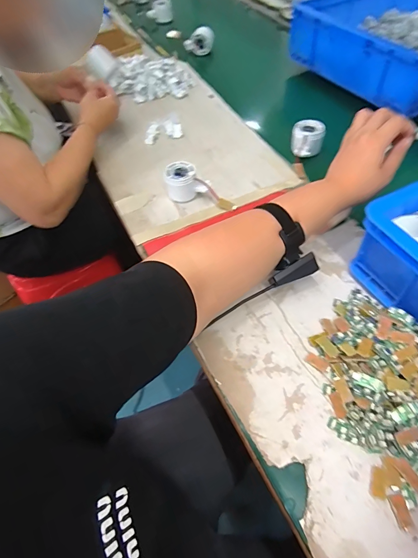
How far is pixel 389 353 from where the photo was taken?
0.41 metres

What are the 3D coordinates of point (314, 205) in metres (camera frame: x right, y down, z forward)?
(0.146, -0.100, 0.459)

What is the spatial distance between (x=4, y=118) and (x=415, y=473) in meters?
0.74

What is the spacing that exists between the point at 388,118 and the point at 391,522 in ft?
1.65

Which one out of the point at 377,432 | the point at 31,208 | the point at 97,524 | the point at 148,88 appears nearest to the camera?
the point at 97,524

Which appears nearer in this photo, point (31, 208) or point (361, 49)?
point (31, 208)

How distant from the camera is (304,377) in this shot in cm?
42.2

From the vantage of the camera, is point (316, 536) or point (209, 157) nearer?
point (316, 536)

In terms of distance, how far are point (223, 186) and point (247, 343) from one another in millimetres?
339

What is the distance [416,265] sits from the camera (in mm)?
388

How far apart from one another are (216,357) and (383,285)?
0.26 m

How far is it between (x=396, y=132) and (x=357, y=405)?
369 mm

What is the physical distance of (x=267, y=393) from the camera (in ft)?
1.36

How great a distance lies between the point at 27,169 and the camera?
1.851 ft

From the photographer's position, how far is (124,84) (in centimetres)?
89.1

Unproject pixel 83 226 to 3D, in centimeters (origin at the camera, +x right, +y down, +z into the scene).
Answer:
(-28.7, -11.9, 77.7)

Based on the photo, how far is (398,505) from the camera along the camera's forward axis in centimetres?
33.0

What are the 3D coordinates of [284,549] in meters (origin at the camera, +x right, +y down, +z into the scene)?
(0.136, 0.484, 0.570)

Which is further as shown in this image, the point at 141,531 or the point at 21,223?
the point at 21,223

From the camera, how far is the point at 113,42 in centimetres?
94.1

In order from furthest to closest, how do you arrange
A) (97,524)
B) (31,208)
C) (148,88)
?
(148,88) > (31,208) > (97,524)

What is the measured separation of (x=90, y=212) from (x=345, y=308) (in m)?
0.58

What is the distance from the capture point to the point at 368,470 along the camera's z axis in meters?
0.35
